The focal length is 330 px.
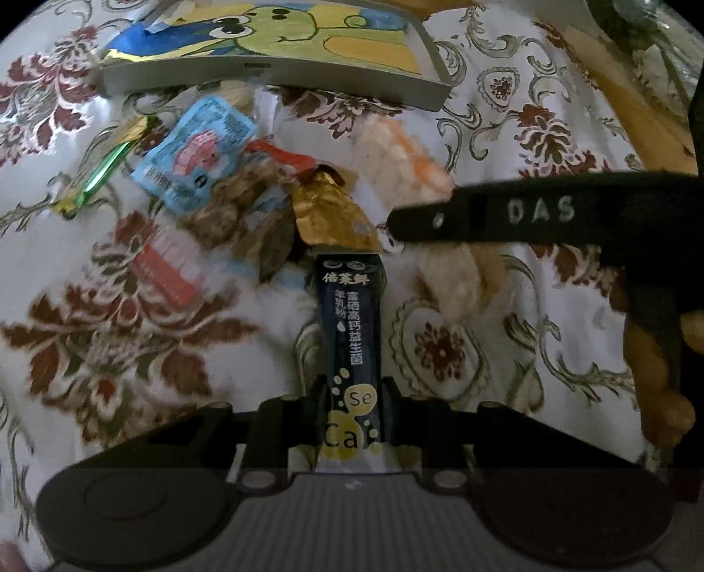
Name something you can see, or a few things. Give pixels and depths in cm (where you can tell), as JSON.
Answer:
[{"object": "dark blue stick sachet", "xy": [349, 326]}, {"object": "gold wrapper", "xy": [325, 211], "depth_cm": 22.3}, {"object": "shallow grey tray", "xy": [272, 75], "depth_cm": 22.8}, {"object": "green stick", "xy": [100, 172], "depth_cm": 18.3}, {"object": "white tablecloth", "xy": [506, 132], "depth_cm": 24.2}, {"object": "light blue packet", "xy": [193, 154], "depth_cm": 20.0}]

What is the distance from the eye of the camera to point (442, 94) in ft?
0.851

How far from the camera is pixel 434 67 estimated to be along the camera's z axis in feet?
0.938

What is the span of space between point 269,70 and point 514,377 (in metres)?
0.307

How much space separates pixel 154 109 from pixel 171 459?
32.1 centimetres

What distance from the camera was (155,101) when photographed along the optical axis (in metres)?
0.230

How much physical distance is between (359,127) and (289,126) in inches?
2.40

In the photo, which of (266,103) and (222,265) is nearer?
(222,265)

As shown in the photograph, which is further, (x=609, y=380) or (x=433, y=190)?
(x=609, y=380)

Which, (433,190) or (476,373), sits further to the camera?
(476,373)

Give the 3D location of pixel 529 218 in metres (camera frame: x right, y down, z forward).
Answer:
(0.047, -0.023, 0.077)

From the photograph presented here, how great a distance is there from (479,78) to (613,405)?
36.6 centimetres

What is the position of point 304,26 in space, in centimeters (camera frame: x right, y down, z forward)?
(-6.6, -36.0, 30.3)

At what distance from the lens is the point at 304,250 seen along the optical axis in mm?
209

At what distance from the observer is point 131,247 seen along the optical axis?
0.629 feet

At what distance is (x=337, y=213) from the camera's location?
0.225m

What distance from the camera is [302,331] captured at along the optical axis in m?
0.181

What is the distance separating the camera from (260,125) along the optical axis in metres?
0.233
